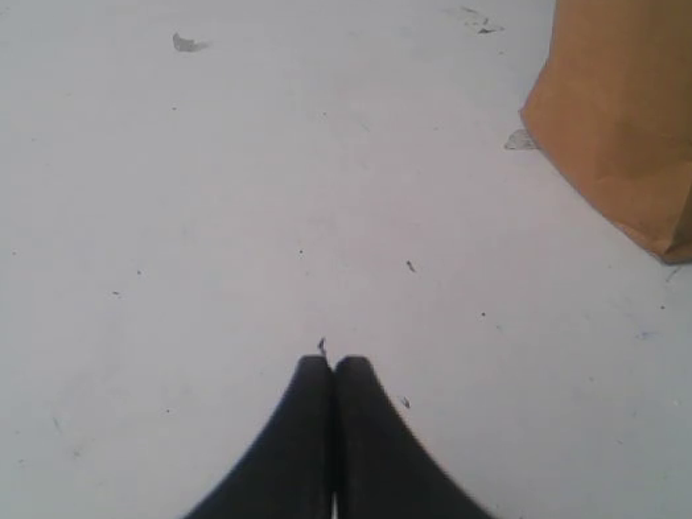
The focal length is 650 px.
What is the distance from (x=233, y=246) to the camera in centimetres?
33.8

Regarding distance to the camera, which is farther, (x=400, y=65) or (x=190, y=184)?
(x=400, y=65)

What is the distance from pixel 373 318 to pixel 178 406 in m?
0.094

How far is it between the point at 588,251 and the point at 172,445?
0.715ft

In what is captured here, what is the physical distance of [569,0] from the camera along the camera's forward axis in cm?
31.2

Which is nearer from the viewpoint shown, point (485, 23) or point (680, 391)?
point (680, 391)

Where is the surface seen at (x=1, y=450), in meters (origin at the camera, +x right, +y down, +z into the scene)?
(-0.136, 0.075, 0.259)

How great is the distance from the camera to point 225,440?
262mm

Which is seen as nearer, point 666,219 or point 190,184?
point 666,219

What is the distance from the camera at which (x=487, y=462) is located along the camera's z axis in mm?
254

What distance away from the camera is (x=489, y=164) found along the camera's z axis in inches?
15.05

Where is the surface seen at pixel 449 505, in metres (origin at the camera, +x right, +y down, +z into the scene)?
(0.011, 0.027, 0.073)

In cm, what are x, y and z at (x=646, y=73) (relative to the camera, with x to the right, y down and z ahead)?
(12.8, -7.9, 28.0)

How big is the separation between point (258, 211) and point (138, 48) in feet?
0.707

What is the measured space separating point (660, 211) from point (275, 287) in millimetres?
186

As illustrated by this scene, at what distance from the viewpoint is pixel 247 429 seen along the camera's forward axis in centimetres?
26.4

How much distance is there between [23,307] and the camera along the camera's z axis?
1.022ft

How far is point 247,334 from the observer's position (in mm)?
298

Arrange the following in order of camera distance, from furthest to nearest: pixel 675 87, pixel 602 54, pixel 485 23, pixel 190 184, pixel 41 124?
1. pixel 485 23
2. pixel 41 124
3. pixel 190 184
4. pixel 602 54
5. pixel 675 87

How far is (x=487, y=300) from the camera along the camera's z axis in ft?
1.019

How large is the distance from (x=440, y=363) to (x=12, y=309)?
203 mm

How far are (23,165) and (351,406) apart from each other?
0.361 m

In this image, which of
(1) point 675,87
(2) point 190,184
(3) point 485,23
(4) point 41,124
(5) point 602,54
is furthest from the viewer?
(3) point 485,23
